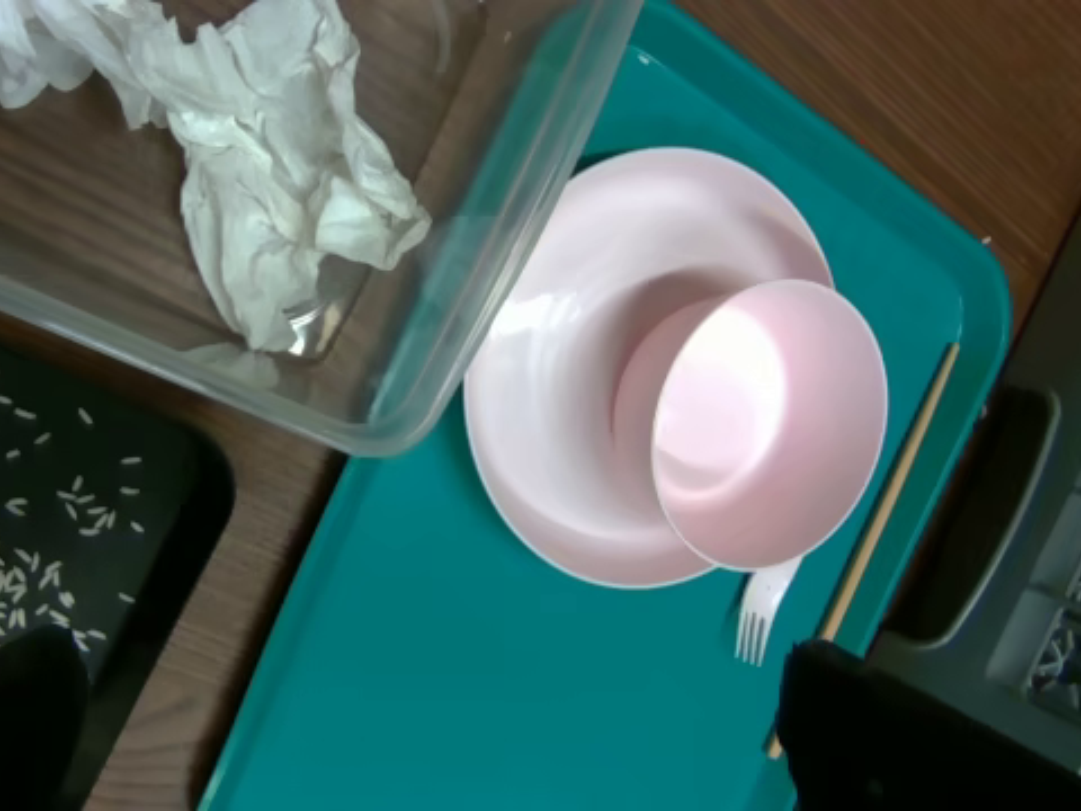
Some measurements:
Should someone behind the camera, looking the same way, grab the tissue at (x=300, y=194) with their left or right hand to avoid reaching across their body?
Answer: left
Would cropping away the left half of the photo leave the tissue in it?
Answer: no
